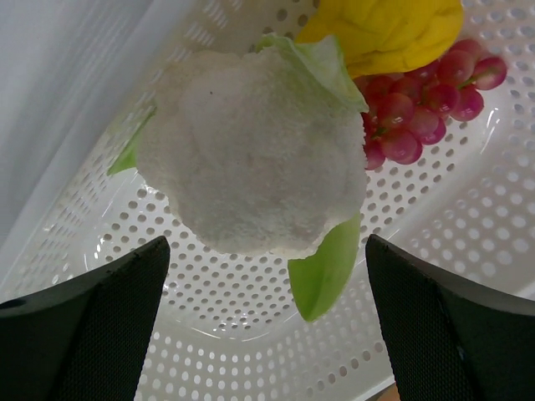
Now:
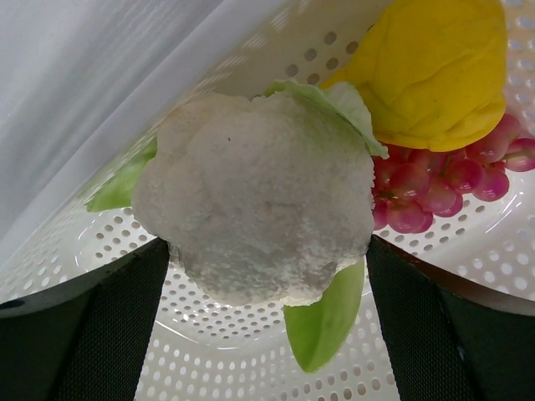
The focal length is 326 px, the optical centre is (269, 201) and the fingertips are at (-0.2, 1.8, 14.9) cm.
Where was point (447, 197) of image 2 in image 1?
[430, 119]
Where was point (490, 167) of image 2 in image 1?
[462, 89]
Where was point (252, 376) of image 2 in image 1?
[280, 361]
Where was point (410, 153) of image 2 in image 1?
[390, 86]
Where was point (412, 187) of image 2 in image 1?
[398, 113]
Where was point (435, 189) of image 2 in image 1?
[418, 114]
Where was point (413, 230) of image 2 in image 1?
[407, 156]
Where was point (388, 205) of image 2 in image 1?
[380, 141]
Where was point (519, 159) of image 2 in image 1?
[487, 77]
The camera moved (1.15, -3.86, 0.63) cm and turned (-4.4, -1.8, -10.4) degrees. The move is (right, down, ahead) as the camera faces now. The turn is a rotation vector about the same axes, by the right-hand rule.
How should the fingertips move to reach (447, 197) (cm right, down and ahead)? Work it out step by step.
Match in image 1: (430, 119)
Lens distortion: small
Without the rotation = (430, 119) rotated by (4.4, 1.8, 10.4) degrees = (461, 123)
Parallax in y = 123 - 197 = -74 px
Pixels from centre = 123 - 201 = -78 px
Depth = (focal length × move down - pixels from centre × move ahead) / parallax = (326 × (-3.86) - (-78) × 0.63) / (-74) = (-1258.36 - (-49.14)) / (-74) = -1209.22 / (-74) = 16.3 cm
Right of the camera = (x - centre x) × depth / focal length = (447 - 269) × 16.3 / 326 = 8.9 cm
Down from the camera = (y - centre y) × depth / focal length = (197 - 201) × 16.3 / 326 = -0.2 cm
From the fingertips = (right, down, depth) - fingertips = (8.9, -0.2, 16.3) - (-0.2, 1.8, 14.9) = (9.1, -2.0, 1.4) cm
Between the fingers? no
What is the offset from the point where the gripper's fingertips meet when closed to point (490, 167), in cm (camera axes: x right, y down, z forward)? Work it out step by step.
Match in image 1: (462, 89)
Lens distortion: small
Without the rotation = (462, 89) rotated by (4.4, 1.8, 10.4) degrees = (502, 98)
Parallax in y = 98 - 167 = -69 px
Pixels from centre = 98 - 201 = -103 px
Depth = (focal length × move down - pixels from centre × move ahead) / parallax = (326 × (-3.86) - (-103) × 0.63) / (-69) = (-1258.36 - (-64.89)) / (-69) = -1193.47 / (-69) = 17.3 cm
Right of the camera ≈ 11.9 cm
Down from the camera ≈ -1.8 cm
From the fingertips = (right, down, depth) - fingertips = (11.9, -1.8, 17.3) - (-0.2, 1.8, 14.9) = (12.1, -3.6, 2.4) cm
Between the fingers? no
